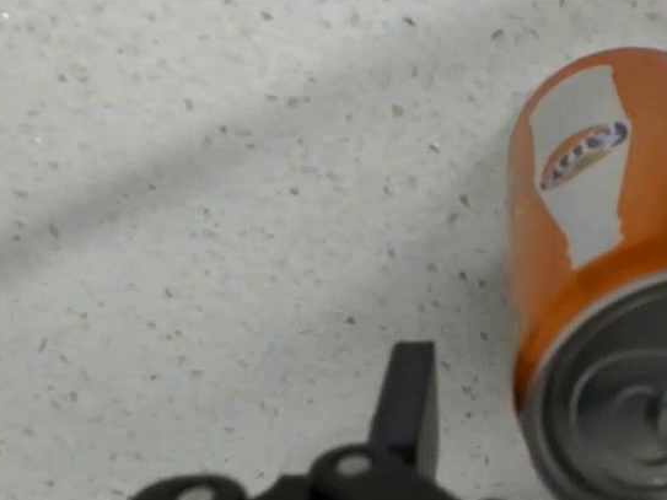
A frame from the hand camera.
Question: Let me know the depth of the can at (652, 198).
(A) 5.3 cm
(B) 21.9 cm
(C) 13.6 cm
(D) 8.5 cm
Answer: (C)

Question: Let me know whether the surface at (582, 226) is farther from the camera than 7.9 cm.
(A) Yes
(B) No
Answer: (A)

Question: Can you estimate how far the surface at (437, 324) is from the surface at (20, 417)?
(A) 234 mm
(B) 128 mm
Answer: (B)

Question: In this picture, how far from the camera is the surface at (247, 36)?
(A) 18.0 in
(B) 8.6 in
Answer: (B)

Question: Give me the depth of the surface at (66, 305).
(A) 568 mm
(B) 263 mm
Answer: (B)

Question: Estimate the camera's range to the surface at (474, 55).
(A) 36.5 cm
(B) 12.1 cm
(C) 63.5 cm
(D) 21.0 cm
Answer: (D)

